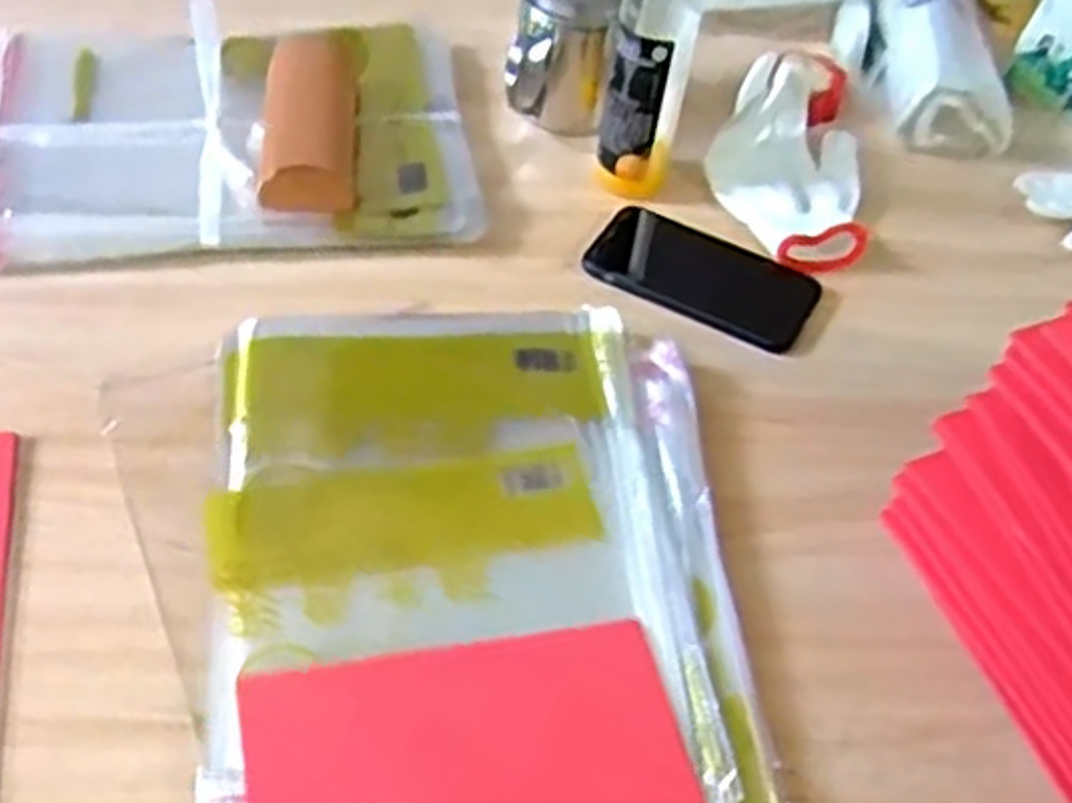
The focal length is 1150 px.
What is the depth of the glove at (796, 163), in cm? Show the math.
Opposite edges: (797, 51), (797, 270)
Real span ≈ 16.0 cm
Span in pixels = 270 - 51 = 219 px
Distance from the camera = focal length × real span / span in pixels = 1150 × 16.0 / 219 = 84.0 cm
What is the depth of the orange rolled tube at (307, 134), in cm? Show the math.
Opposite edges: (308, 33), (306, 214)
Real span ≈ 12.6 cm
Span in pixels = √((308 - 306)² + (214 - 33)²) = 181 px
Distance from the camera = focal length × real span / span in pixels = 1150 × 12.6 / 181 = 80.1 cm
